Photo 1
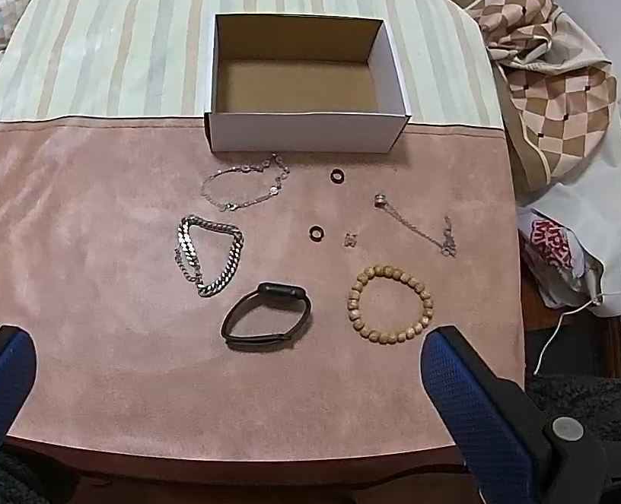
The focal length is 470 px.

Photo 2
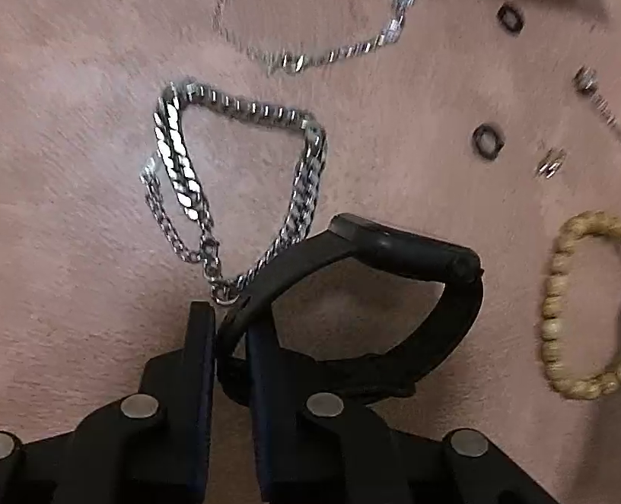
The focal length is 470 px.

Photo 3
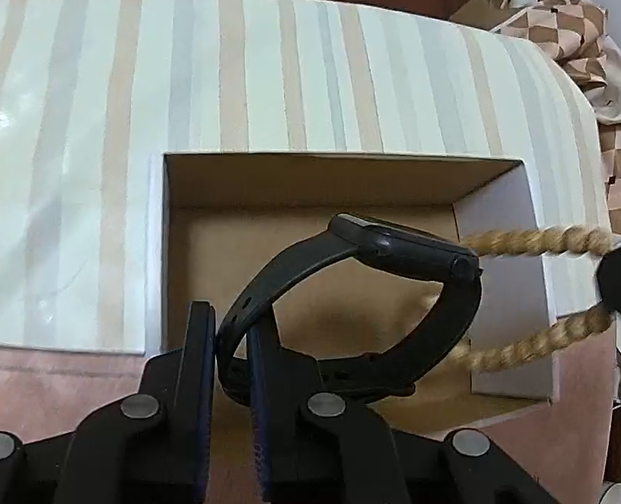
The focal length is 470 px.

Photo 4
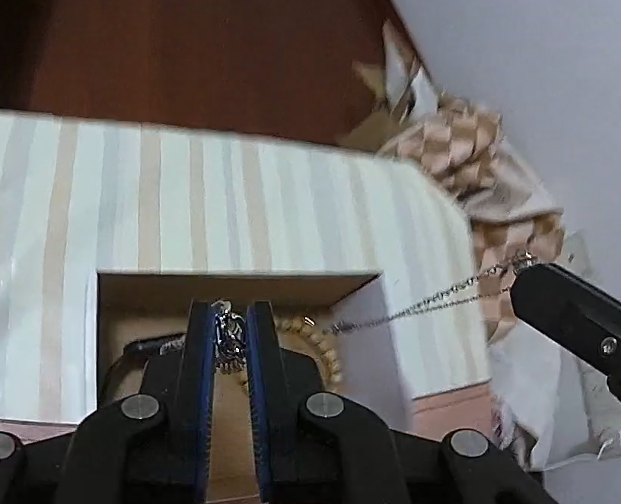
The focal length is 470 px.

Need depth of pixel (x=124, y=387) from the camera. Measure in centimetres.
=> about 25.7 cm
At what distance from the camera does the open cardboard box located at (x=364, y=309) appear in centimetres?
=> about 30.3 cm
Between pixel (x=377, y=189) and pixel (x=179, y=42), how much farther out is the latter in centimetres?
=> about 56.2 cm
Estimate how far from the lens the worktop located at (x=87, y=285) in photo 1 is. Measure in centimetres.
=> about 37.2 cm
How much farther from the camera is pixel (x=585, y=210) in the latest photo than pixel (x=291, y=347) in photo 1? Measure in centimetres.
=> 39.9 cm
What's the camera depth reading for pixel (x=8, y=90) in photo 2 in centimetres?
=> about 13.5 cm
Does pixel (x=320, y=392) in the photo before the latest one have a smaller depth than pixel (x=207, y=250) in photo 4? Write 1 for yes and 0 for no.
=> 1
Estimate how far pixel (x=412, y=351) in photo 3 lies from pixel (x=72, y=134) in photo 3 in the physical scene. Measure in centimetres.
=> about 20.1 cm
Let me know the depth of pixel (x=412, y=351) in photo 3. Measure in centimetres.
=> about 13.5 cm
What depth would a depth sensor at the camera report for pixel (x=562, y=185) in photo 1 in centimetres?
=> about 81.2 cm
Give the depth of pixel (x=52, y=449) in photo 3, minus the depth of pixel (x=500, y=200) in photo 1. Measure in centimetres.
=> -39.2 cm
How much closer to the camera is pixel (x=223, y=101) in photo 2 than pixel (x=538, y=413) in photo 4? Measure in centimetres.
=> 54.9 cm
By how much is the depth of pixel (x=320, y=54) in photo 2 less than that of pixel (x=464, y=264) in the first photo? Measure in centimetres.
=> 27.4 cm
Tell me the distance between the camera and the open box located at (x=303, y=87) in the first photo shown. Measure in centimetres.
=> about 46.0 cm
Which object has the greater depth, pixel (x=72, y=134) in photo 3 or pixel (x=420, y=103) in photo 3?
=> pixel (x=420, y=103) in photo 3
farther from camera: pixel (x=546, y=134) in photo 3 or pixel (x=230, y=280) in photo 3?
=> pixel (x=546, y=134) in photo 3
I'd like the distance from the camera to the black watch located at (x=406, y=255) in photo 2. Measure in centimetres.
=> about 11.7 cm
